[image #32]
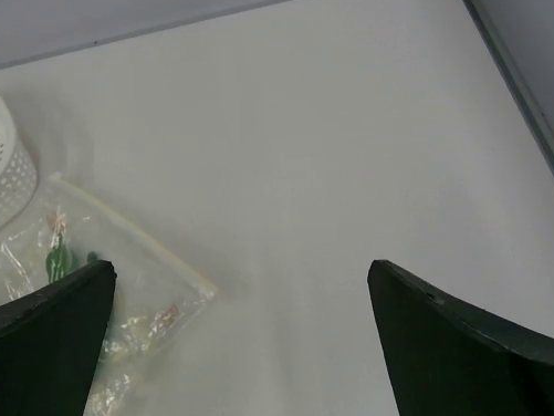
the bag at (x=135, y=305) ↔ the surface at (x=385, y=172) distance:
307 mm.
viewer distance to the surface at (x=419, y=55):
555 mm.
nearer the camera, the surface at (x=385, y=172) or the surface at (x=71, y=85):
The surface at (x=385, y=172).
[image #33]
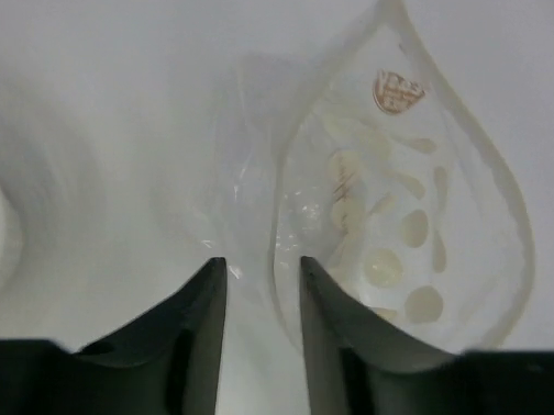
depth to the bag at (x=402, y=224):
374 mm.
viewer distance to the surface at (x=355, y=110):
386 mm.
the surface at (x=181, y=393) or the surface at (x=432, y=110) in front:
The surface at (x=181, y=393).
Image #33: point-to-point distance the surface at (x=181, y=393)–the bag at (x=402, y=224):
327 mm.
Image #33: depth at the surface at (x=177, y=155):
368 mm.
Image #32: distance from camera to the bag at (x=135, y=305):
450 mm.
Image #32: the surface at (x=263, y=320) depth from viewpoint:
427 mm.
